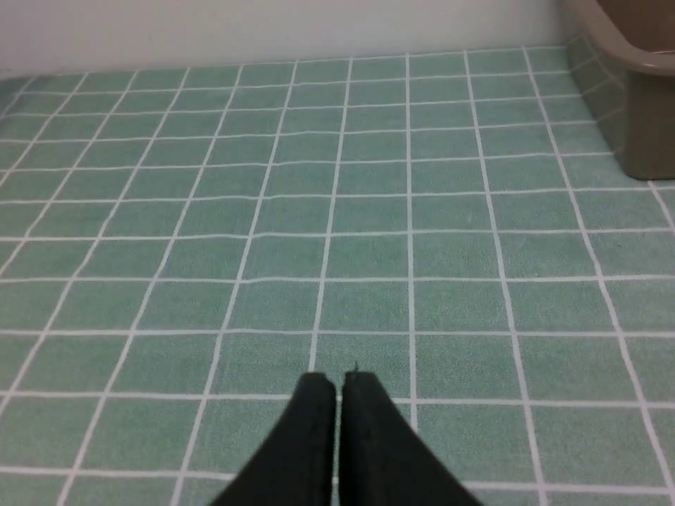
Compared with the surface at [356, 102], is the surface at [39, 195] closer to the camera?

Yes.

The surface at [164, 42] is it farther from camera than the surface at [406, 291]?

Yes.

The surface at [33, 74] and the surface at [8, 185]: which of them is farther from the lens? Reply in plain English.

The surface at [33, 74] is the farther one.

Depth estimate for the surface at [546, 267], please. Reply in plain English.

Its depth is about 33.9 cm.

Now find how far the surface at [39, 195] is from the surface at [406, 291]. Reply in plain English.

My estimate is 26.2 cm.

